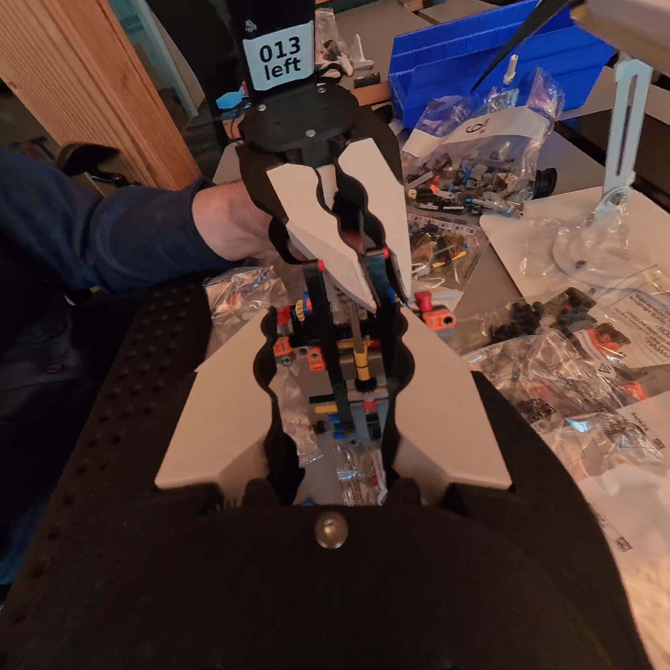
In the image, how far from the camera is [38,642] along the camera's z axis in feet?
0.133

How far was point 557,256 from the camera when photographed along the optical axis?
0.907ft

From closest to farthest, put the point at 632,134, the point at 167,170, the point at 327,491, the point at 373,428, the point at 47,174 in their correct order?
the point at 373,428 → the point at 327,491 → the point at 632,134 → the point at 47,174 → the point at 167,170

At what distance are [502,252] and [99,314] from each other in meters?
0.516

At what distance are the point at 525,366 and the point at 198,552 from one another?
0.231 m

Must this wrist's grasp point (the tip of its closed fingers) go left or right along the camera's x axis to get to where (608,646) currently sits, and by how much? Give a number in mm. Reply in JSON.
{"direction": "right", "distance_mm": 39}

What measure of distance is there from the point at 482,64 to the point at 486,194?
224mm

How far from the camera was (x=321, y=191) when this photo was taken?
15.5 centimetres

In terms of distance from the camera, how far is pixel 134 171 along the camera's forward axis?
0.611 metres

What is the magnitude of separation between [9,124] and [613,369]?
3724 mm

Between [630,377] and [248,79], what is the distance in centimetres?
32.3

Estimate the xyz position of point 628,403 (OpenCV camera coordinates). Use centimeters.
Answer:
(19.8, 4.6, 18.9)

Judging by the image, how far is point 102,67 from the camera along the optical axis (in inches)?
19.59

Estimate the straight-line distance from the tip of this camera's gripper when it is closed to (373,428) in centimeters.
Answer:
7.6

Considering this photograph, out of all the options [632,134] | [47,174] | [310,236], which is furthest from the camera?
[47,174]

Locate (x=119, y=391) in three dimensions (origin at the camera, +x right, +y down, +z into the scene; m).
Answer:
(-0.208, 0.054, 0.271)

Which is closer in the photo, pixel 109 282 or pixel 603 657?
pixel 603 657

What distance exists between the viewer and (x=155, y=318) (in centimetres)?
32.1

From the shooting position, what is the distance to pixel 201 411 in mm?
76

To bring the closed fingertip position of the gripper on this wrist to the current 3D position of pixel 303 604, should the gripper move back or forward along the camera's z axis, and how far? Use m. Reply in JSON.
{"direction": "back", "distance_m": 0.111}

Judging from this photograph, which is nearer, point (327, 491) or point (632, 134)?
point (327, 491)

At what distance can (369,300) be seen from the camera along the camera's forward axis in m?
0.131

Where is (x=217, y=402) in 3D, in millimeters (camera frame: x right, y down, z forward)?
(-33, 19, 79)

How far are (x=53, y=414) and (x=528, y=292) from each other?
50.3cm

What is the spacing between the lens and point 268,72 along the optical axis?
0.550 feet

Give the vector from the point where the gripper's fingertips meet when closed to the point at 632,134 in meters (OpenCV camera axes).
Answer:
(0.260, -0.160, 0.094)
